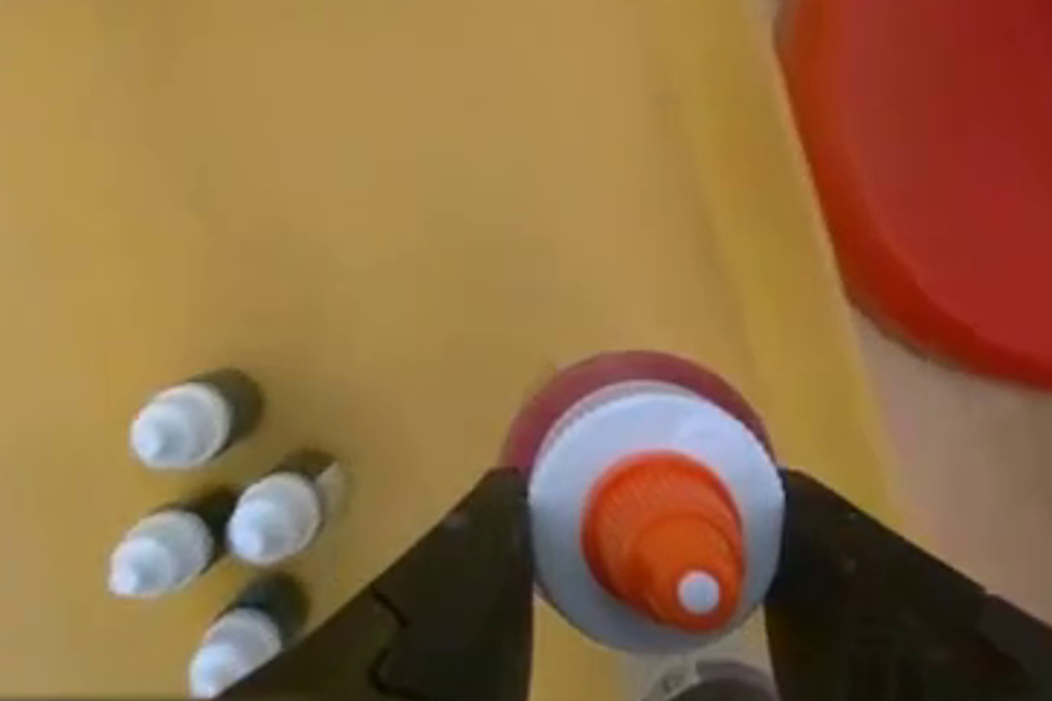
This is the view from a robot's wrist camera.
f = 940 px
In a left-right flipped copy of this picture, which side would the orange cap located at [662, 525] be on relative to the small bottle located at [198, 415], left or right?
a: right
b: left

b: left

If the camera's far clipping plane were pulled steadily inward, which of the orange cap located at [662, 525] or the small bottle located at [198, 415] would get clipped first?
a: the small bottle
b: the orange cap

a: the small bottle

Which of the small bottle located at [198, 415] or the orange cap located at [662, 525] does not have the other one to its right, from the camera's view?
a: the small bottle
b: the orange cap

b: the orange cap

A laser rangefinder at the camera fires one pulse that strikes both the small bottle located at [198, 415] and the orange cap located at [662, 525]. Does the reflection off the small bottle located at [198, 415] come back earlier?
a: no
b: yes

a: no

